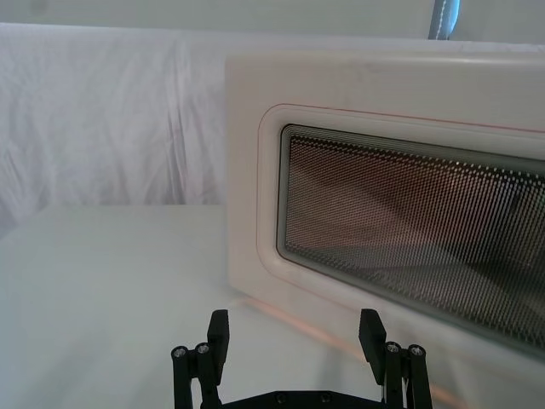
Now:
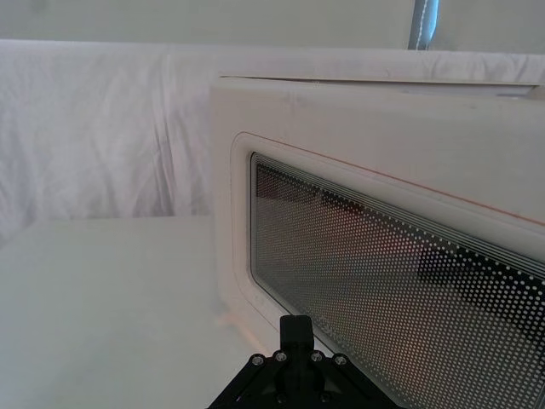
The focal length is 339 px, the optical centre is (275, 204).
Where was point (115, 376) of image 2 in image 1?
[121, 358]
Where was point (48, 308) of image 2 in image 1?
[57, 289]
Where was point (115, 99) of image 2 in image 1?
[129, 85]
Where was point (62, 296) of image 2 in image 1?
[71, 279]
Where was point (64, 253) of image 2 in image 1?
[74, 237]
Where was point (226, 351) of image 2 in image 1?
[234, 338]
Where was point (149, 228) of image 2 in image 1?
[160, 216]
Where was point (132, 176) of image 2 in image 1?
[144, 164]
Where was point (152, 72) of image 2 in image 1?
[167, 58]
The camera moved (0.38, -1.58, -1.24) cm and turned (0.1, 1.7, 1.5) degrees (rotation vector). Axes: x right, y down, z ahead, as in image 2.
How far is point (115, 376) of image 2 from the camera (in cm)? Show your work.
Same point in image 1: (121, 358)
Lens distortion: small
Corrected for the turn = (121, 358) rotated by (-0.1, -1.7, -1.5) degrees = (113, 365)
Shift in y = 365 - 376 = -11 px
Pixels from centre = 365 - 204 = 161 px
Depth = (focal length * move down - pixels from centre * move ahead) / shift = (339 * (-1.58) - 161 * (-1.24)) / (-11) = (-535.62 - (-199.64)) / (-11) = -335.98 / (-11) = 30.5 cm
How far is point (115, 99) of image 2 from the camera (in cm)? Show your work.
Same point in image 1: (129, 85)
Lens distortion: small
Corrected for the turn = (129, 85) rotated by (-0.1, -1.7, -1.5) degrees = (114, 88)
Shift in y = 88 - 99 = -11 px
Pixels from centre = 88 - 204 = -116 px
Depth = (focal length * move down - pixels from centre * move ahead) / shift = (339 * (-1.58) - (-116) * (-1.24)) / (-11) = (-535.62 - 143.84) / (-11) = -679.46 / (-11) = 61.8 cm
